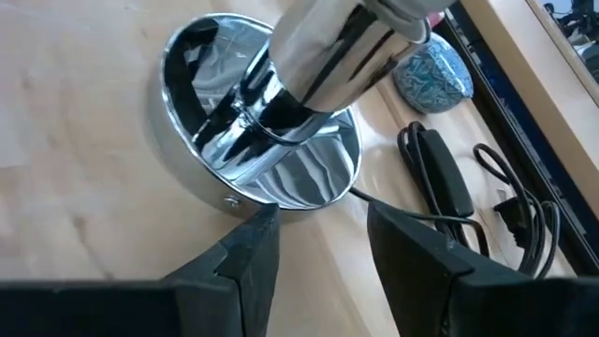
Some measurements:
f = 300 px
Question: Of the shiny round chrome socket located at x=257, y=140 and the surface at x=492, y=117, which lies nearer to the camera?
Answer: Closer: the shiny round chrome socket located at x=257, y=140

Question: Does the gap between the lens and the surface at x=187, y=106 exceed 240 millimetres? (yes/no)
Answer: no

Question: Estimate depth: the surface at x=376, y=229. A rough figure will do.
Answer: Its depth is about 10 centimetres.

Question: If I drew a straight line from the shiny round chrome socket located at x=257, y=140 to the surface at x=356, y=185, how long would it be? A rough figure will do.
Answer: The distance is about 8 centimetres.

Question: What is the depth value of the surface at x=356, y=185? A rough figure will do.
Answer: That's 17 centimetres.

